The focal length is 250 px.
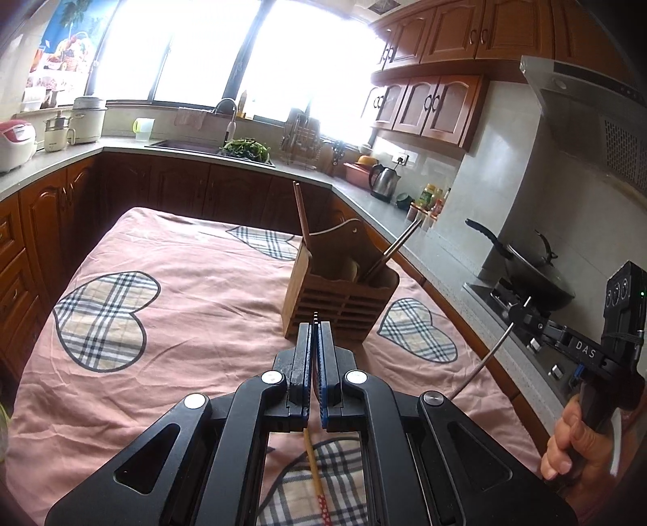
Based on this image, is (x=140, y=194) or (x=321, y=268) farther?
(x=140, y=194)

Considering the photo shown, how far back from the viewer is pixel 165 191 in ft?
3.913

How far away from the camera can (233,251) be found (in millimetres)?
533

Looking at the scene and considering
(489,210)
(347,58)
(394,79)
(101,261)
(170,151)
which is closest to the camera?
(101,261)

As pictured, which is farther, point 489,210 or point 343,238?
point 489,210

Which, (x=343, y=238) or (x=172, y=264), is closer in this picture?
(x=343, y=238)

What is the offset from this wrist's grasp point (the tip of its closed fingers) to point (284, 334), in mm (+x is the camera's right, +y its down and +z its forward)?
(-40, 70, 239)

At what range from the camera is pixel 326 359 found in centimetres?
8.9

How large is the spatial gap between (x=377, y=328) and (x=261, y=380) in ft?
1.368

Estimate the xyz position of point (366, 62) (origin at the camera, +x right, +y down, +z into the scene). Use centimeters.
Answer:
(44.2, -163.4, 148.2)

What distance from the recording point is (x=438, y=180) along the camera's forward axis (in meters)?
1.341

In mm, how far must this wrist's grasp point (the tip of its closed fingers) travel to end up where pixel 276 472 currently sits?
187

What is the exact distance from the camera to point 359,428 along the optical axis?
0.221ft

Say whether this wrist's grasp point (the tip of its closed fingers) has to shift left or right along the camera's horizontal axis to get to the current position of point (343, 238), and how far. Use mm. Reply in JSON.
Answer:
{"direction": "right", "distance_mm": 48}

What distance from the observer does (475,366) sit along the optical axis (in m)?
0.422

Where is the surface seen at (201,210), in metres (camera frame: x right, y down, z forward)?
(-0.633, -0.318, 1.321)

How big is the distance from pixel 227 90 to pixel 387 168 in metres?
1.398

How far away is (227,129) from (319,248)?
155.5cm

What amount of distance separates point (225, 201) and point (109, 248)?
40.10 inches

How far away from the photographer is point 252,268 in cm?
49.9

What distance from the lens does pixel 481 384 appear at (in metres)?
0.376

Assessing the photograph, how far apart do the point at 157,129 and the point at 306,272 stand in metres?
1.869

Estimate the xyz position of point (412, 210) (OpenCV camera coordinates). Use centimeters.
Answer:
(55.4, -29.9, 126.4)

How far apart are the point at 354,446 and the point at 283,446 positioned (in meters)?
0.086

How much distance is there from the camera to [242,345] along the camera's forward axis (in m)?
0.324

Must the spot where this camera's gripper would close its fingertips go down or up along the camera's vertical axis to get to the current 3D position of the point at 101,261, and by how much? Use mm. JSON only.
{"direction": "up", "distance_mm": 41}

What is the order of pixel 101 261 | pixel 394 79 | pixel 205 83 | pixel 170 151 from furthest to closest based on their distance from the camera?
1. pixel 205 83
2. pixel 394 79
3. pixel 170 151
4. pixel 101 261
